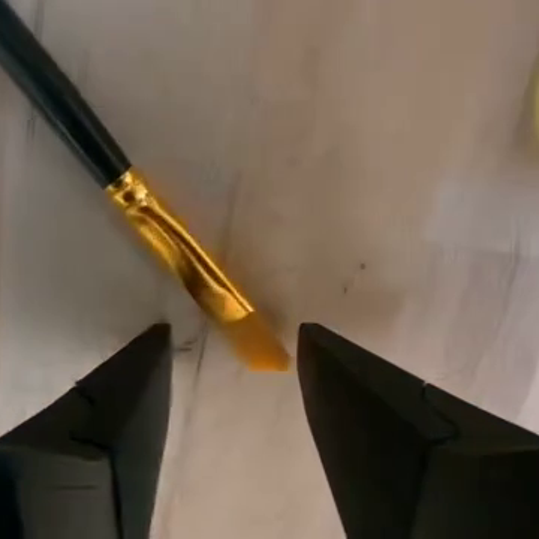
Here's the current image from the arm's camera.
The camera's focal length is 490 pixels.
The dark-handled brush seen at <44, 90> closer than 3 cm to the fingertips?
No
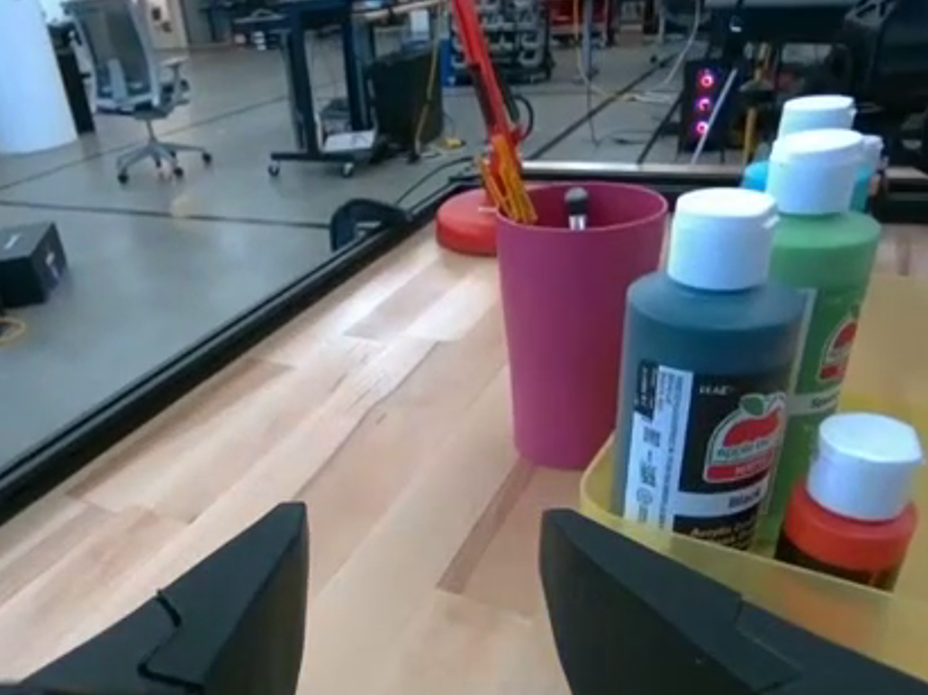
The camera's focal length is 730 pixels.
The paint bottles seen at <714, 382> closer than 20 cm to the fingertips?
Yes
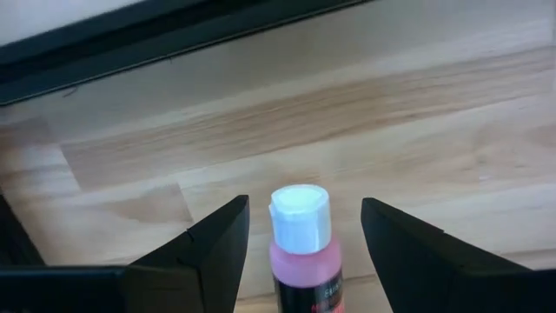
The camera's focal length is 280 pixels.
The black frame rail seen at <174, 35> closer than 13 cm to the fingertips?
Yes
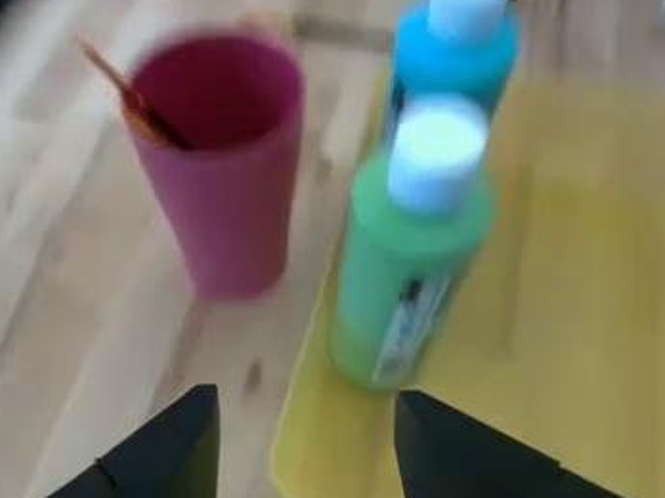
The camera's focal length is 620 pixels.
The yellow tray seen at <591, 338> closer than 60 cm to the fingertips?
Yes
